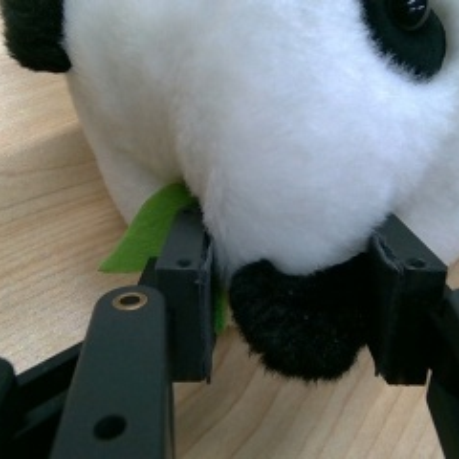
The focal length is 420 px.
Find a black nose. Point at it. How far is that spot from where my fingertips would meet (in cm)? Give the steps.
Where the fingertips would meet: at (276, 237), depth ≈ 11.2 cm
Black nose: at (297, 326), depth ≈ 8.0 cm
Ahead = object depth - fingertip depth = 8.0 - 11.2 = -3.2 cm
Right of the fingertips ≈ 0.1 cm
Down from the fingertips ≈ 1.7 cm
Distance = sqrt(ahead^2 + right^2 + down^2) = sqrt((-3.2)^2 + 0.1^2 + 1.7^2) = 3.6 cm
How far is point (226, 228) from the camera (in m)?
0.084
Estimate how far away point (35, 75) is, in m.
0.167
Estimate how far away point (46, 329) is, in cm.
11.4
